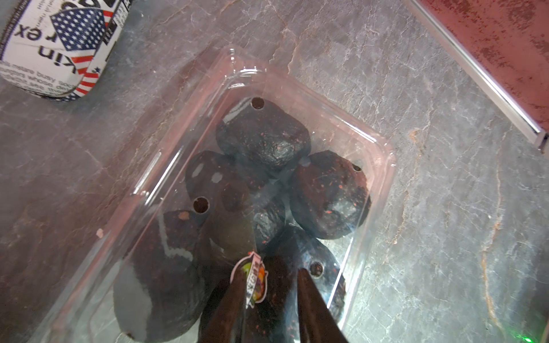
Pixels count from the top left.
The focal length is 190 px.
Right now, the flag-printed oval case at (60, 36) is 23 cm from the gripper tips.
